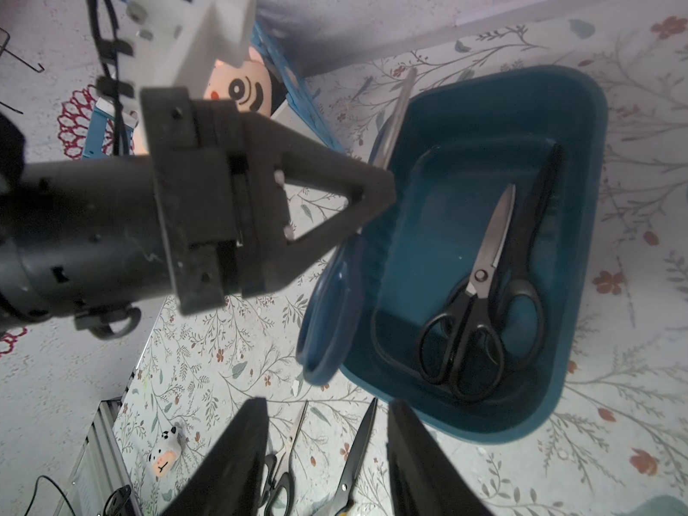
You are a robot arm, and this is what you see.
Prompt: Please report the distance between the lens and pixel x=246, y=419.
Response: The camera is 8.1 centimetres from pixel x=246, y=419.

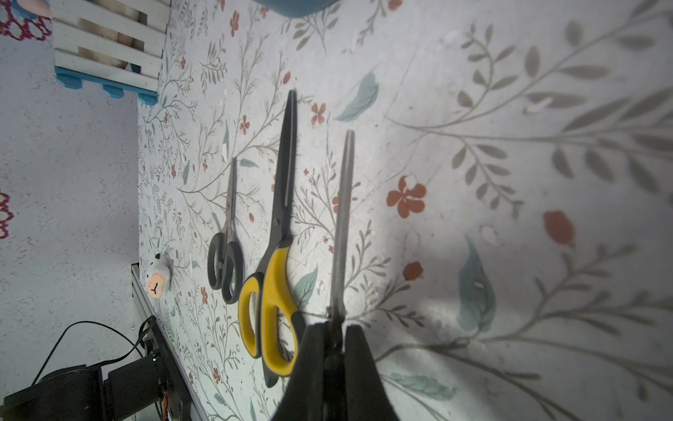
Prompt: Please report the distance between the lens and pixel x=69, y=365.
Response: The camera is 52.7 centimetres from pixel x=69, y=365.

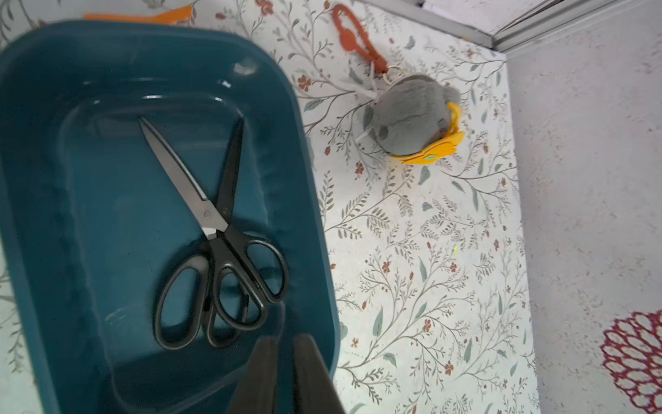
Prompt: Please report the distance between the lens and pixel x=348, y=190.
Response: The camera is 29.6 centimetres from pixel x=348, y=190.

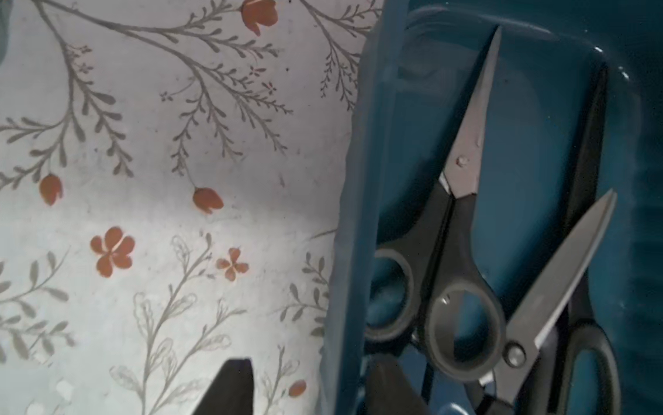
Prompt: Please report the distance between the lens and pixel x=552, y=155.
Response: The camera is 18.1 centimetres from pixel x=552, y=155.

